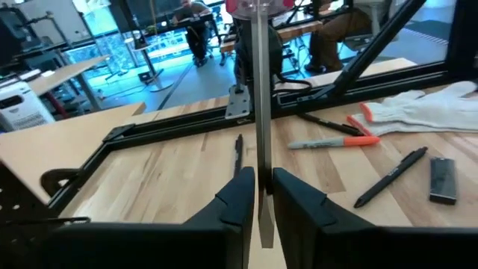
What is the depth gap between the gripper fingertips and the black pen located at [417, 153], along the approach direction only? Round it. Answer: 19 centimeters
need to line the fingers up with the black pen located at [417, 153], which way, left or right? Answer: Right
Which side would I find the orange marker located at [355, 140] on relative to my fingers, left or right? Answer: Right
If the end effector travels 15 centimeters straight along where it's pointed, does it stop short of the orange marker? Reply YES or NO. Answer: YES
